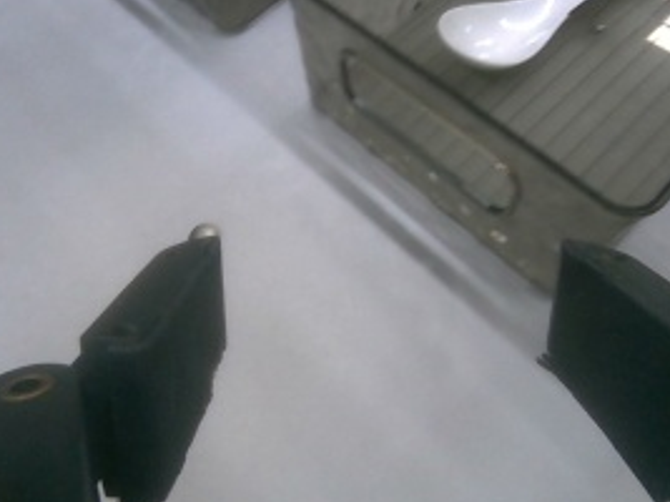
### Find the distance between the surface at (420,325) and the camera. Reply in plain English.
Somewhere near 0.217 meters.

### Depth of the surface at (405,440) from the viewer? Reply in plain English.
Estimated at 0.200 meters.

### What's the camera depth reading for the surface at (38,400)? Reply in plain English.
Its depth is about 0.063 meters.

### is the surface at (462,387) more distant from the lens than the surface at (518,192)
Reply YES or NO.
YES

